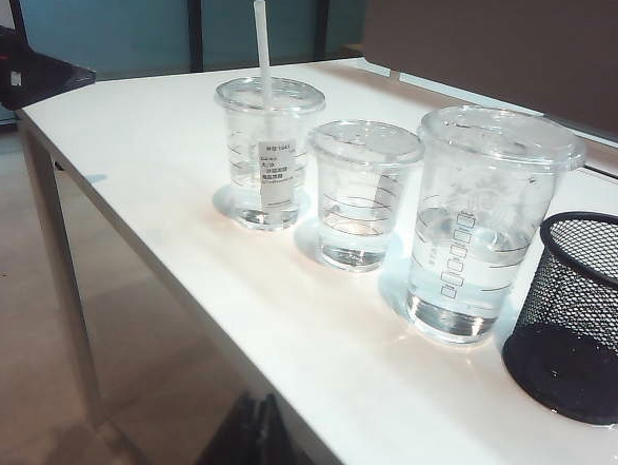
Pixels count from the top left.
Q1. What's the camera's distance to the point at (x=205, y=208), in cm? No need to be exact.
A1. About 48 cm from the camera.

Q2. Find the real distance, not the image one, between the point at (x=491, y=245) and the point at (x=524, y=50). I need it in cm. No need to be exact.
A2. That's roughly 63 cm.

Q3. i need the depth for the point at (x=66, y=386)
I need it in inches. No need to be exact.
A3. Roughly 47 in.

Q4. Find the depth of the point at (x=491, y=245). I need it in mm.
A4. Estimated at 291 mm.

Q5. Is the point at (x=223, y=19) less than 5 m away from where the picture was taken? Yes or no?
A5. yes

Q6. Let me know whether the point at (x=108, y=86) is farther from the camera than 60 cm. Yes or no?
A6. yes

